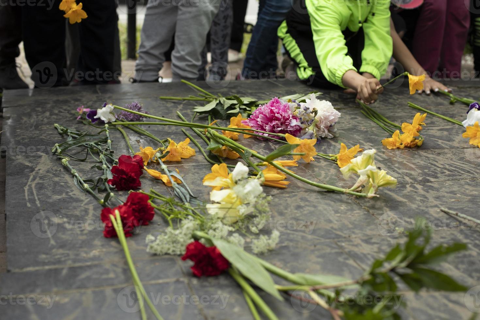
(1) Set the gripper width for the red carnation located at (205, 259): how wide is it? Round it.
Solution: 6cm
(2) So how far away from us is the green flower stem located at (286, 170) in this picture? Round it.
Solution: 134cm
